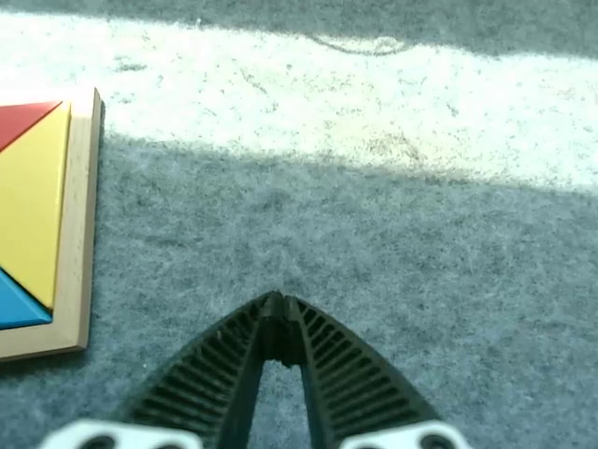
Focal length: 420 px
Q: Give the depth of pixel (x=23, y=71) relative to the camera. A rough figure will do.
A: 208mm.
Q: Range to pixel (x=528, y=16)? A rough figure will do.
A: 242mm.
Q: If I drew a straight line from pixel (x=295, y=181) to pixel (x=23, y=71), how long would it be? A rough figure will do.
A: 147mm.
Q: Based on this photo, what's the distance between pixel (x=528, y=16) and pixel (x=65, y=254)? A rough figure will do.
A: 267mm.
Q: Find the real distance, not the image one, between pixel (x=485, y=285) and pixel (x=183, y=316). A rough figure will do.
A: 121mm.
